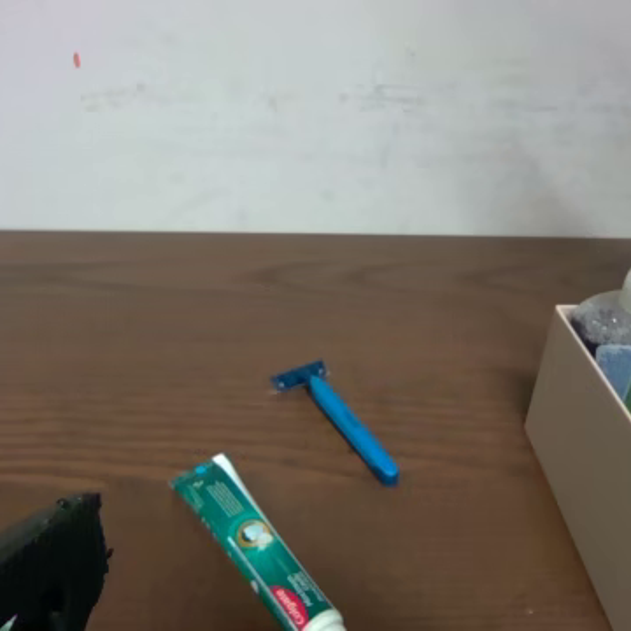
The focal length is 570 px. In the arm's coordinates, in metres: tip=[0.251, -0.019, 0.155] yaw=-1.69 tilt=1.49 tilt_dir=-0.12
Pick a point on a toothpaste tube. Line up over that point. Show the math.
Toothpaste tube: at (211, 489)
Where the gripper would land: below the picture
Offset right in the picture ~ -0.068 m
Offset up in the picture ~ 0.146 m
Picture right, in the arm's axes = (cos(yaw), sin(yaw)) = (cos(-1.69), sin(-1.69)) = (-0.119, -0.993)
Picture up, in the arm's axes = (-sin(yaw), cos(yaw)) = (0.993, -0.119)
Move = offset right * picture right + offset up * picture up = -0.068 * (-0.119, -0.993) + 0.146 * (0.993, -0.119) = (0.153, 0.050) m
New position = tip + move = (0.251, -0.019) + (0.153, 0.050) = (0.404, 0.031) m
Length of the move = sqrt(0.153**2 + 0.050**2) = 0.161 m
Lined up before the move (within 0.02 m)? 0.161 >= 0.02, so no
